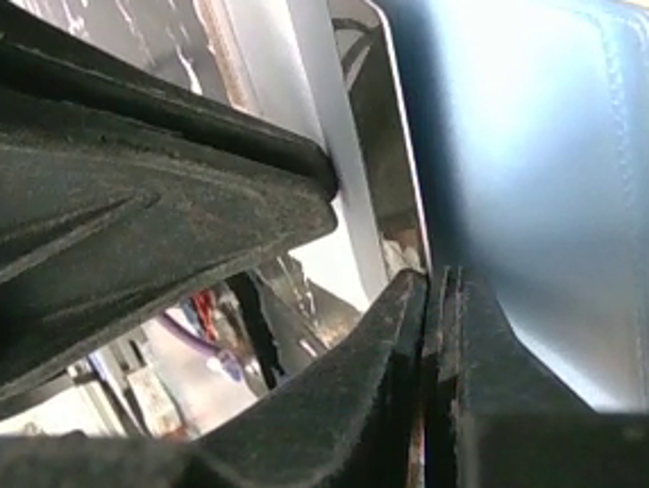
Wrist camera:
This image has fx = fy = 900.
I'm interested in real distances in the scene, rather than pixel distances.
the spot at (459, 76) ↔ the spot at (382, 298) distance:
0.034 m
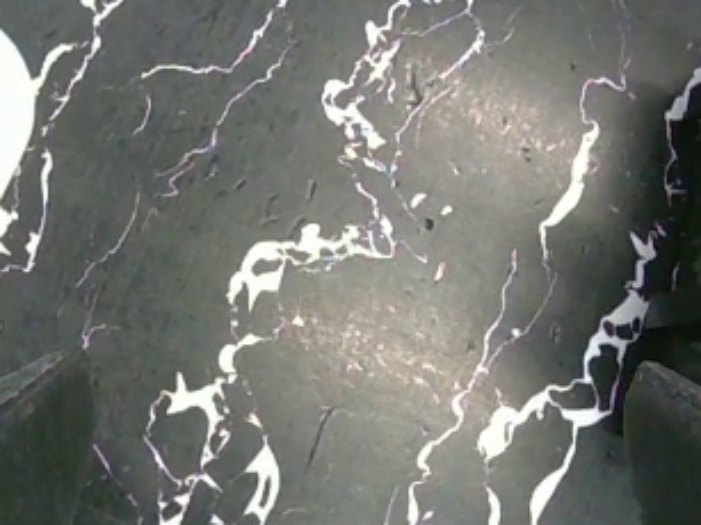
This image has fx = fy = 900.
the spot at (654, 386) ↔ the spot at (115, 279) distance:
0.224 m
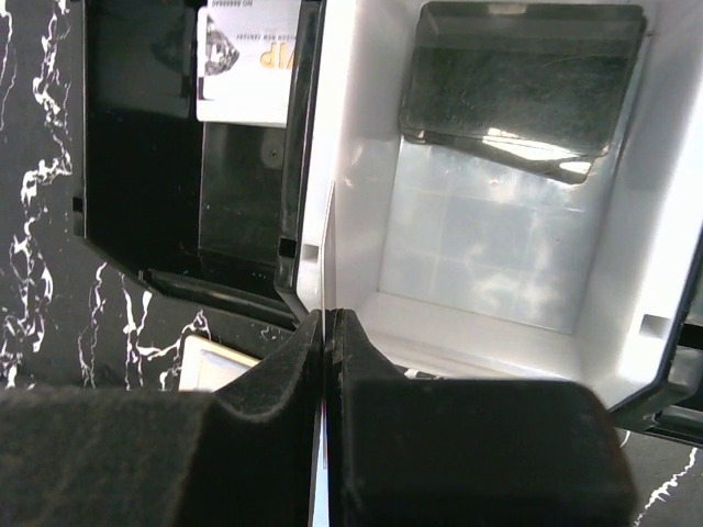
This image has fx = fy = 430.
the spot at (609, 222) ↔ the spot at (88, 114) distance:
0.233 m
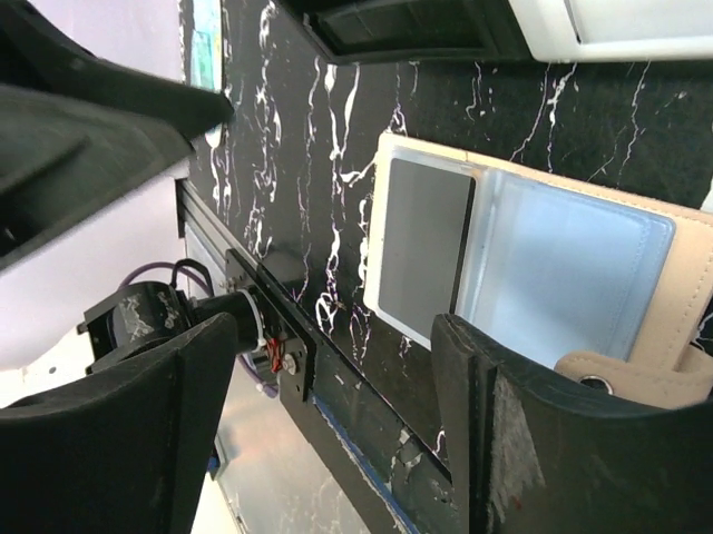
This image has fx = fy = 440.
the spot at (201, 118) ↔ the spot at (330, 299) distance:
0.152 m
